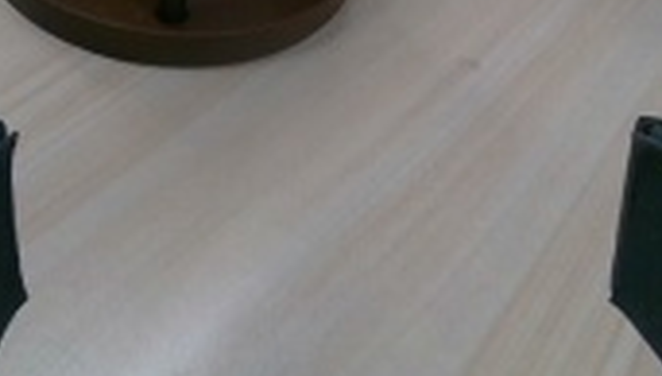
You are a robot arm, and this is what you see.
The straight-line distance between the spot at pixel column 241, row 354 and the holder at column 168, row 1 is 8.9 centimetres.
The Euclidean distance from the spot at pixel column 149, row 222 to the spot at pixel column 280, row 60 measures 6.7 centimetres.
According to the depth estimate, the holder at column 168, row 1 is 20.0 centimetres from the camera.
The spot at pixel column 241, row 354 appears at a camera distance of 16.2 centimetres.
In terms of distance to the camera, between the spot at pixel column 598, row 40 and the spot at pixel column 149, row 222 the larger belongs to the spot at pixel column 598, row 40.
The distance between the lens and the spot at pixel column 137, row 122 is 19.6 centimetres.
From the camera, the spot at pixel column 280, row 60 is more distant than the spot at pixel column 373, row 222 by 3.1 centimetres.
